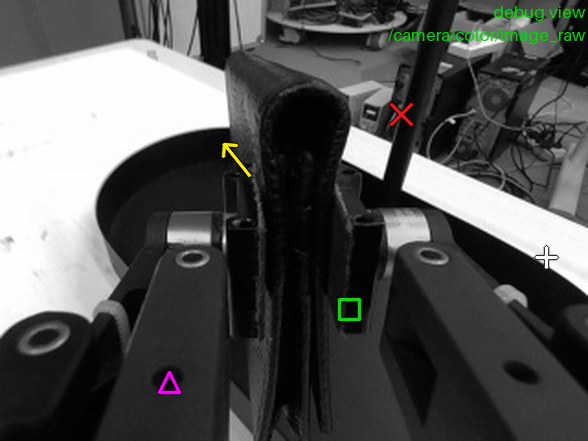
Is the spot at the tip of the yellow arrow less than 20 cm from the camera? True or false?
False

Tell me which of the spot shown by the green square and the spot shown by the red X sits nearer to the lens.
The spot shown by the green square

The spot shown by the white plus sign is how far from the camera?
Roughly 27.7 cm

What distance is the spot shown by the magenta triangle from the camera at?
Roughly 5.1 cm

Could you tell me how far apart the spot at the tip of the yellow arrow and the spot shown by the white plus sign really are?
Roughly 23.5 cm

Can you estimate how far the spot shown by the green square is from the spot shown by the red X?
Roughly 14.6 cm

